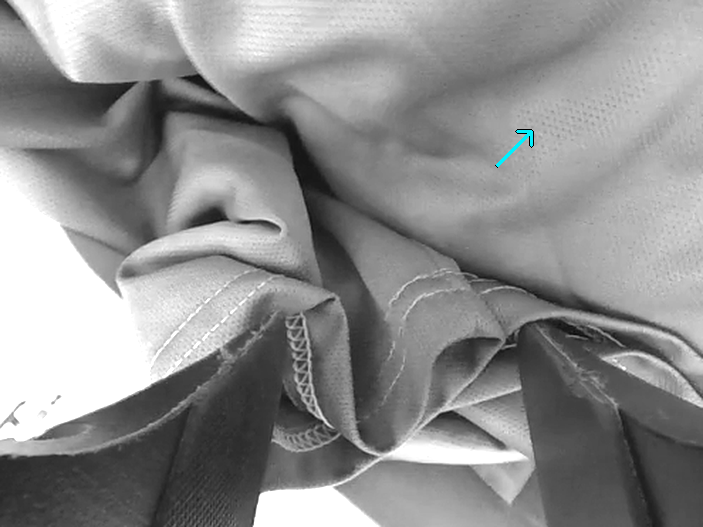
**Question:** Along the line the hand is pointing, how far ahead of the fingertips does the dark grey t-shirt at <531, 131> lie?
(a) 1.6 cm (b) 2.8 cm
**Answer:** (b)

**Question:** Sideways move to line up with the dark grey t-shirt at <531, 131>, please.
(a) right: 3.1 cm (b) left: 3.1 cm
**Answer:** (a)

